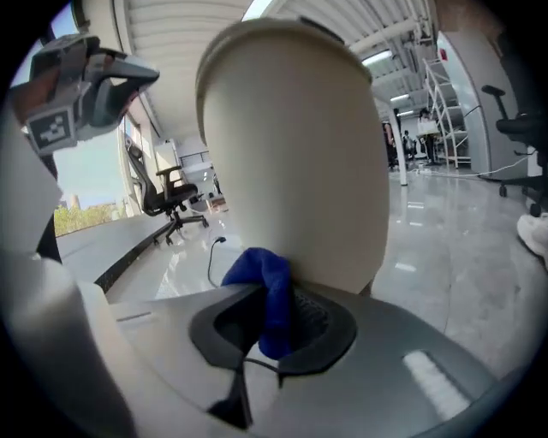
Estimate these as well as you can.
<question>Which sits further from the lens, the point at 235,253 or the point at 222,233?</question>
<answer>point at 222,233</answer>
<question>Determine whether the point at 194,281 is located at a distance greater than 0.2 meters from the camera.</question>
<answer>Yes.</answer>
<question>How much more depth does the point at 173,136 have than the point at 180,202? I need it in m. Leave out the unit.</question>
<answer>1.843</answer>
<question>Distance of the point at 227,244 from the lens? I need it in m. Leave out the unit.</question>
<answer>0.597</answer>
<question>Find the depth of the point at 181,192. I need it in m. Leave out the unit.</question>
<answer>1.001</answer>
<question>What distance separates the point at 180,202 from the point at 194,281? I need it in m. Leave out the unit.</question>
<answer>1.039</answer>
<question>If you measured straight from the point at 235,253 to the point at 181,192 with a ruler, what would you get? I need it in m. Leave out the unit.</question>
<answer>0.898</answer>
